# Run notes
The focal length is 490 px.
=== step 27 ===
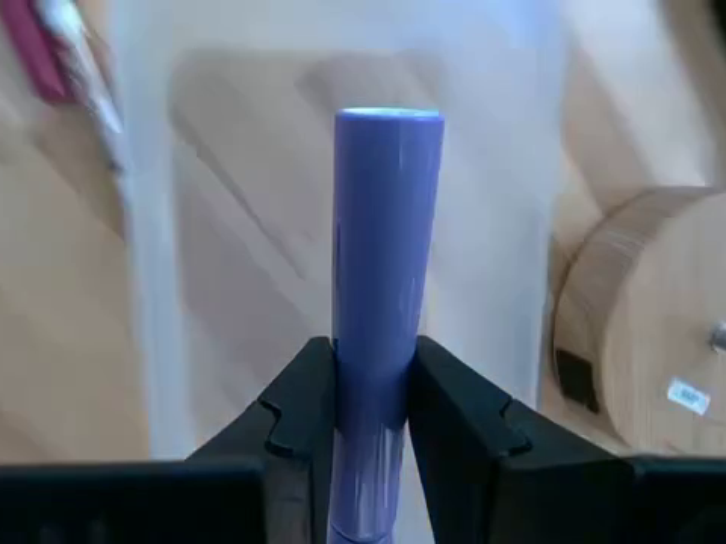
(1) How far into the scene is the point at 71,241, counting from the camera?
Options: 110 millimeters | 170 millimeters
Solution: 170 millimeters
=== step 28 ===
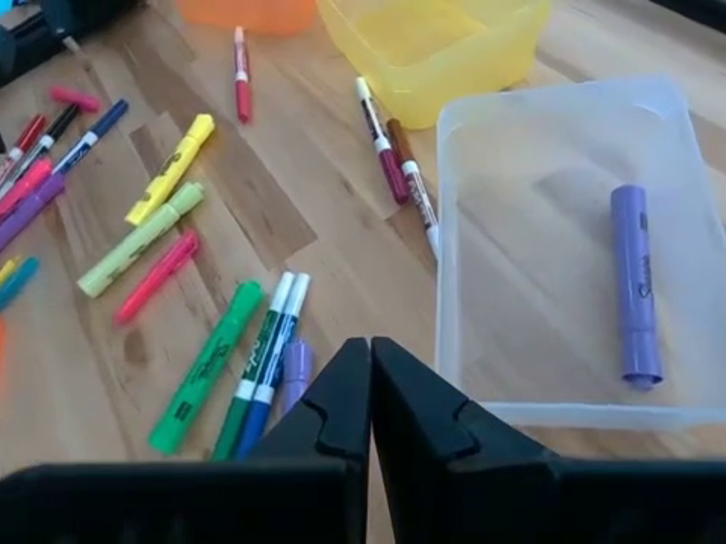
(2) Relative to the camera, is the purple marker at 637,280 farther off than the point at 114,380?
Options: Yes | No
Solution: No
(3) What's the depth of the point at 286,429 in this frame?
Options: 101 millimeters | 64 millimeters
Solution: 64 millimeters
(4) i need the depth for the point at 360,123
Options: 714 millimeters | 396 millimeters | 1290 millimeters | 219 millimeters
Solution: 396 millimeters
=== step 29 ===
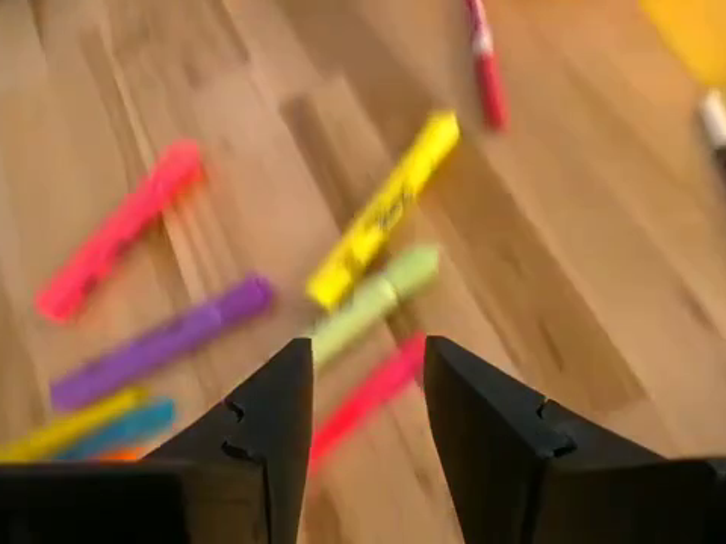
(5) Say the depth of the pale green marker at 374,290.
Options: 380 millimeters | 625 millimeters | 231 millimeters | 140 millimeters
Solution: 231 millimeters
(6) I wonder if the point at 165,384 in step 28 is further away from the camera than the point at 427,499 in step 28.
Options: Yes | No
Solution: Yes
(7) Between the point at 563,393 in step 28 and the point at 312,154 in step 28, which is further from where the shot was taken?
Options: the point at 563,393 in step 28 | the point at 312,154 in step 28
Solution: the point at 312,154 in step 28
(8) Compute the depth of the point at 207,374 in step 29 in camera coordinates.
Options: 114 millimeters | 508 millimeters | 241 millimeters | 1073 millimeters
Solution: 241 millimeters
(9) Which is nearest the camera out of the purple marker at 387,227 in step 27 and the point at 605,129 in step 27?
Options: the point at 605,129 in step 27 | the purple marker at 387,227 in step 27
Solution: the purple marker at 387,227 in step 27
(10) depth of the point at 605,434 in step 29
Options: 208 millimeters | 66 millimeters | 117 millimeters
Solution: 66 millimeters
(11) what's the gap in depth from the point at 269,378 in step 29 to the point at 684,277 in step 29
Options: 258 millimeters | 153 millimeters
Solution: 153 millimeters
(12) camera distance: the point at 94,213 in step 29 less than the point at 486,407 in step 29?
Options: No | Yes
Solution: No
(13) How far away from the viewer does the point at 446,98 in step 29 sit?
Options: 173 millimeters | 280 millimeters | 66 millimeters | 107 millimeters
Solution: 280 millimeters
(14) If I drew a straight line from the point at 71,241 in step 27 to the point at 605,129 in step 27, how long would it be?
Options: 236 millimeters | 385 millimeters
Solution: 236 millimeters
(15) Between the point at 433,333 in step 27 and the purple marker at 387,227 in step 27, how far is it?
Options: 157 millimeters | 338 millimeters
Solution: 157 millimeters
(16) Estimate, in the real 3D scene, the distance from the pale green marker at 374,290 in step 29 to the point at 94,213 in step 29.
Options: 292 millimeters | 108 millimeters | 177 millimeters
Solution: 177 millimeters
